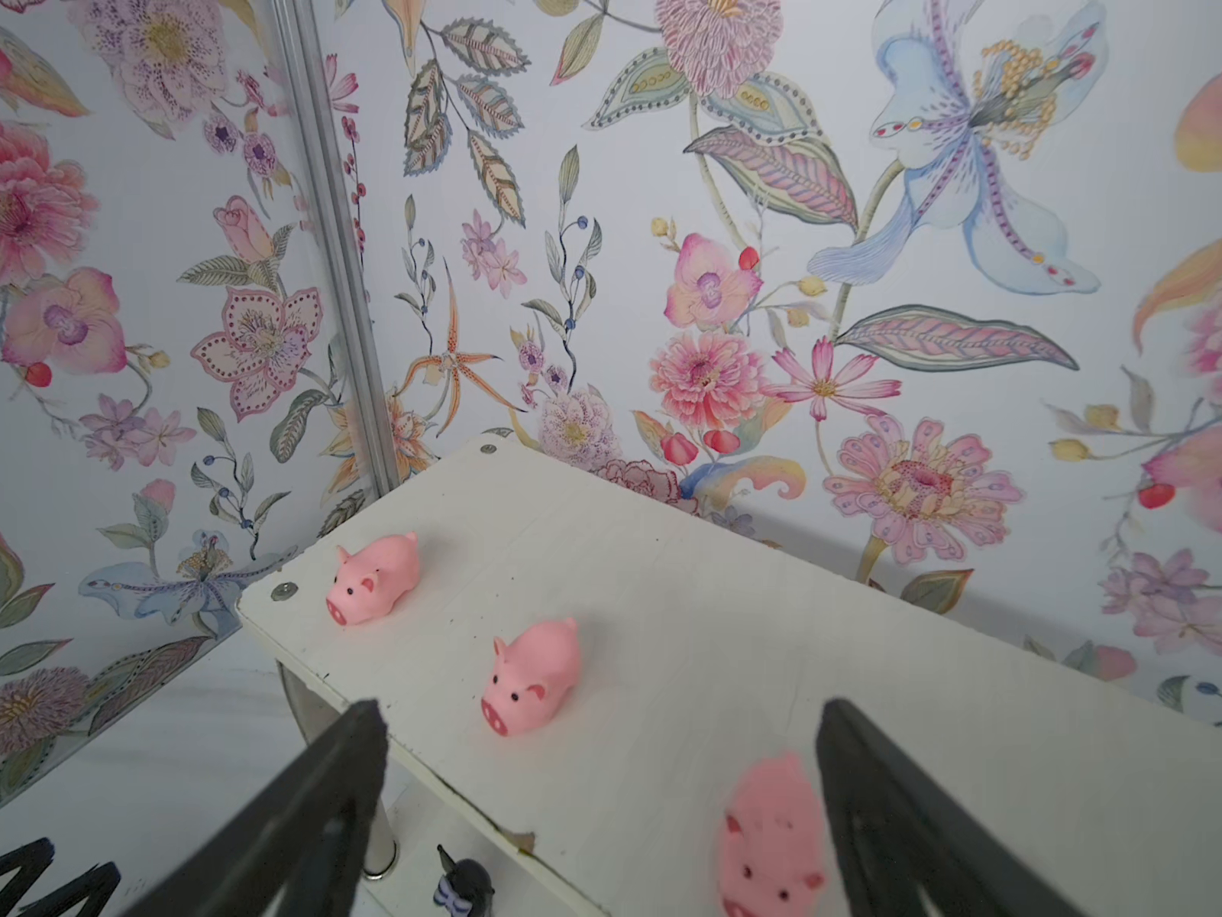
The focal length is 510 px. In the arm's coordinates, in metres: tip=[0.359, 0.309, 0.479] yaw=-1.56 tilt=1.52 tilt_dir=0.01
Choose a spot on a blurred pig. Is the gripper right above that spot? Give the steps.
Blurred pig: pixel (774, 842)
Spot straight below the gripper: below the picture
Error right in the picture: about 0.062 m
Error up in the picture: about 0.024 m
Picture right, in the arm's axes = (cos(yaw), sin(yaw)) = (cos(-1.56), sin(-1.56)) = (0.011, -1.000)
Picture up, in the arm's axes = (-sin(yaw), cos(yaw)) = (1.000, 0.011)
Move = error right * picture right + error up * picture up = 0.062 * (0.011, -1.000) + 0.024 * (1.000, 0.011) = (0.025, -0.062) m
Target = tip + move = (0.359, 0.309) + (0.025, -0.062) = (0.384, 0.247) m
Distance to move = sqrt(0.025^2 + (-0.062)^2) = 0.067 m
Lined up (within 0.02 m)? 0.067 >= 0.02, so no
